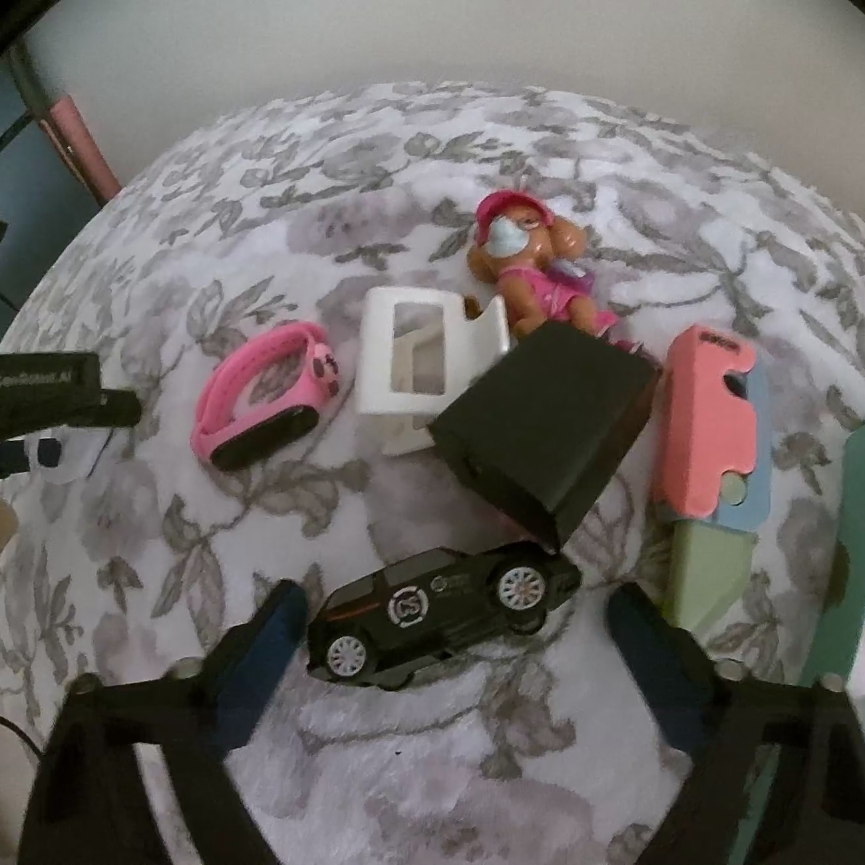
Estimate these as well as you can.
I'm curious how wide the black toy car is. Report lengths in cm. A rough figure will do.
3 cm
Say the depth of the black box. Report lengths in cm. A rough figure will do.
9 cm
